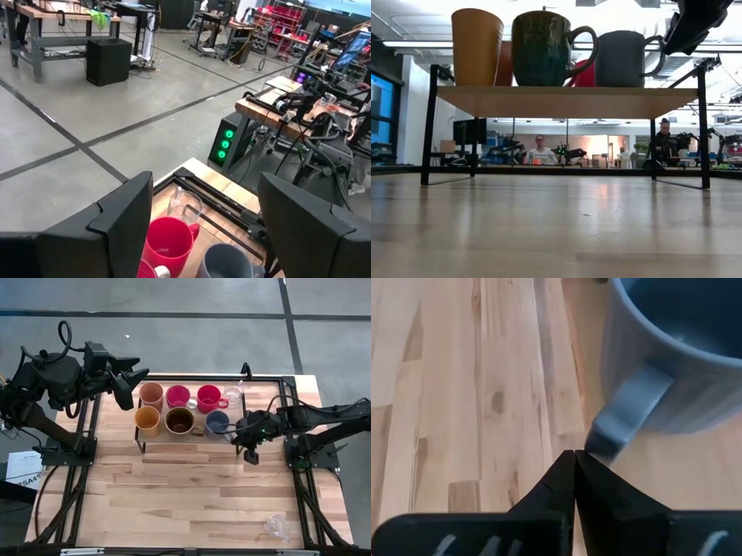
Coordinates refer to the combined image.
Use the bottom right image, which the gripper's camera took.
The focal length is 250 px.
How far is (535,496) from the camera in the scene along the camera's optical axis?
6.5 cm

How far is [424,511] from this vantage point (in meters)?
0.299

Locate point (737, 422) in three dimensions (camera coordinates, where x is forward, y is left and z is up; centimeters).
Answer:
(29.5, -21.2, -0.7)

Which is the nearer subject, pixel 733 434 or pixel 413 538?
pixel 413 538

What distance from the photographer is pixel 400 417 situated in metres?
0.341

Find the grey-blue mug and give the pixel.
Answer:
[703, 355]

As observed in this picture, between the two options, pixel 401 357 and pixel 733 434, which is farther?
pixel 401 357

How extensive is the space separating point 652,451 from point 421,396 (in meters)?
0.316

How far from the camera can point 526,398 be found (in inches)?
13.09

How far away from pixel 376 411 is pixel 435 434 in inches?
4.04

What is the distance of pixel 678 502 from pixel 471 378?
0.995 ft

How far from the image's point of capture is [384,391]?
0.357m

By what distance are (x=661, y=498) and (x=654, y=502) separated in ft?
0.801

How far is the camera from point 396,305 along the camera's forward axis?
0.409 meters

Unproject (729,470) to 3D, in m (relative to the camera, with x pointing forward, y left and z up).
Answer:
(0.280, -0.193, -0.060)

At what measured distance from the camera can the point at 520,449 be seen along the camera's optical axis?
1.022 feet

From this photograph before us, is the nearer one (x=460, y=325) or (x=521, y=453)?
(x=521, y=453)

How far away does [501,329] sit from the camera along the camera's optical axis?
1.217 feet
